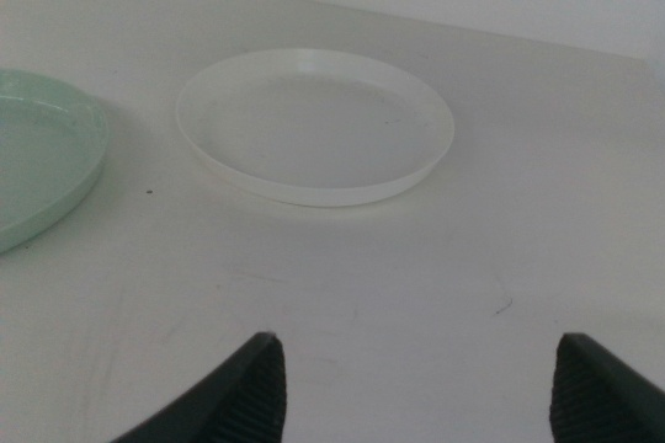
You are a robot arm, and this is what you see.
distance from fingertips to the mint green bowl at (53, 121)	14 in.
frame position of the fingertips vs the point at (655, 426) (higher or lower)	Higher.
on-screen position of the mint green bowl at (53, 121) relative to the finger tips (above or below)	Above.
